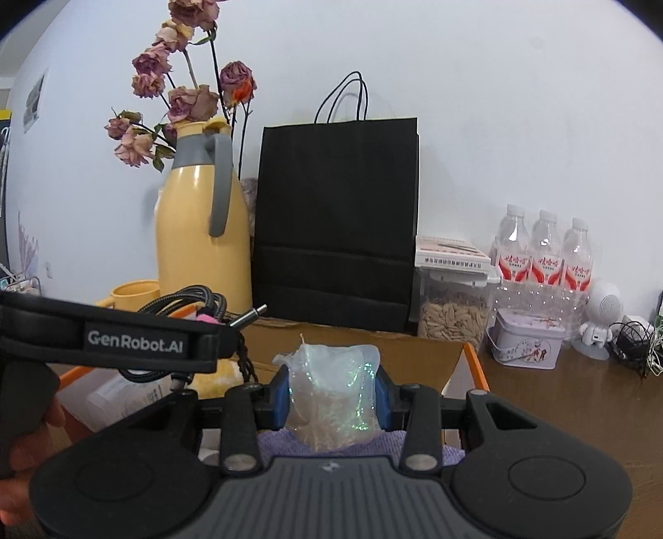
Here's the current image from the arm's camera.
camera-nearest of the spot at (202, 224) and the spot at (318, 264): spot at (202, 224)
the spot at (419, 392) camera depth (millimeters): 92
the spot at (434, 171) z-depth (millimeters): 469
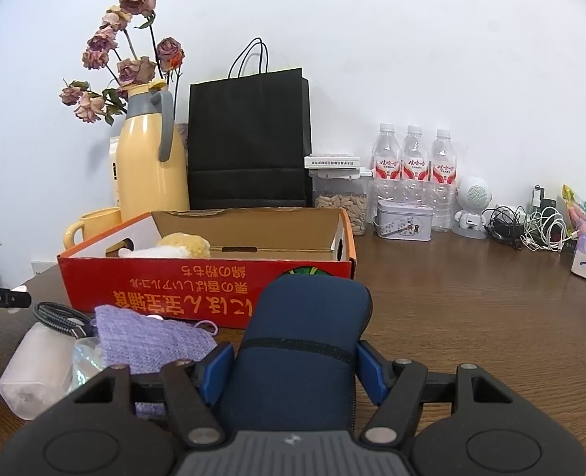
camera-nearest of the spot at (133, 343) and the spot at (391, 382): spot at (391, 382)
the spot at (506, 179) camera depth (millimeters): 584
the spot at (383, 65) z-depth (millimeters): 577
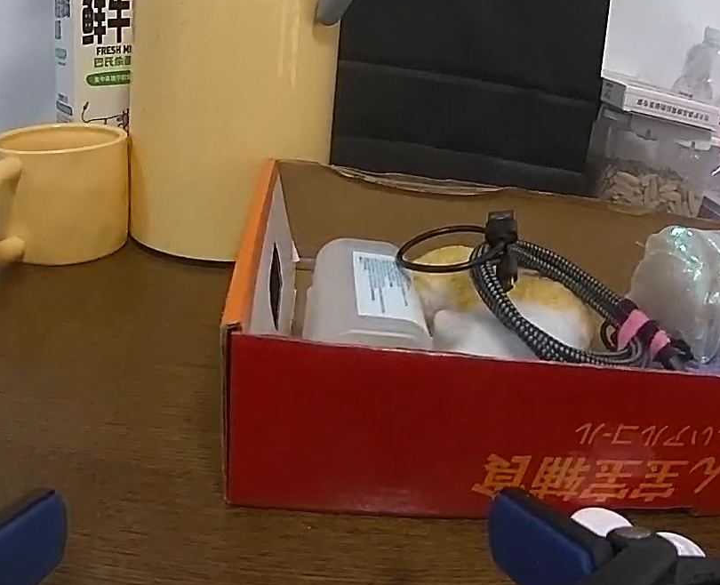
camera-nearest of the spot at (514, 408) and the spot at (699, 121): spot at (514, 408)
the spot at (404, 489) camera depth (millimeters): 221
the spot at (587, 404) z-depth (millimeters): 208
